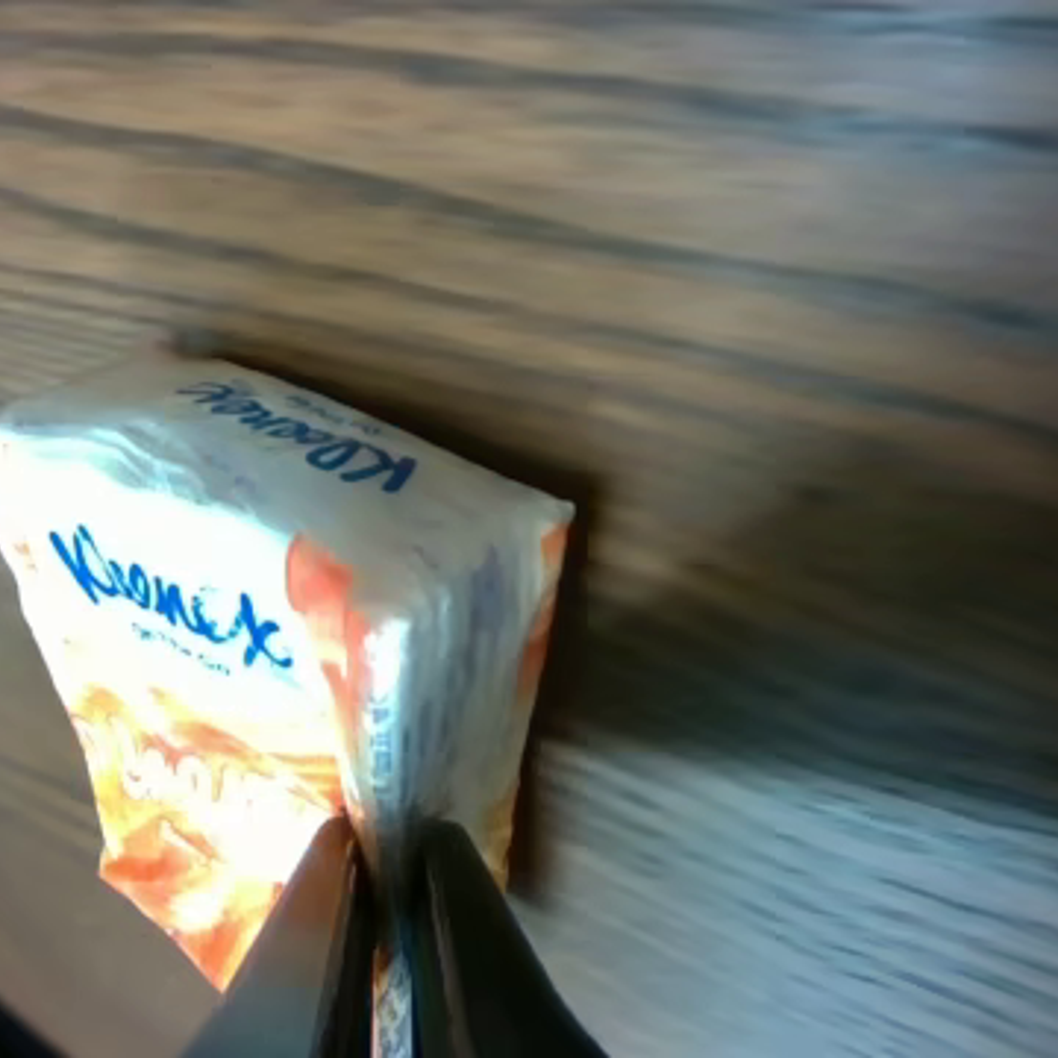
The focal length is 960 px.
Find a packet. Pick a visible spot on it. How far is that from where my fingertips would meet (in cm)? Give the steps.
Where the fingertips would meet: at (389, 875), depth: about 9.5 cm
Packet: at (286, 574), depth: about 7.7 cm
Ahead = object depth - fingertip depth = 7.7 - 9.5 = -1.8 cm
Right of the fingertips: about -0.8 cm
Down from the fingertips: about -3.1 cm
Distance = sqrt(ahead^2 + right^2 + down^2) = sqrt((-1.8)^2 + (-0.8)^2 + (-3.1)^2) = 3.7 cm
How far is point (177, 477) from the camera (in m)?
0.085
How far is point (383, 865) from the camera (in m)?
0.082
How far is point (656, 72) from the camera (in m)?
0.062
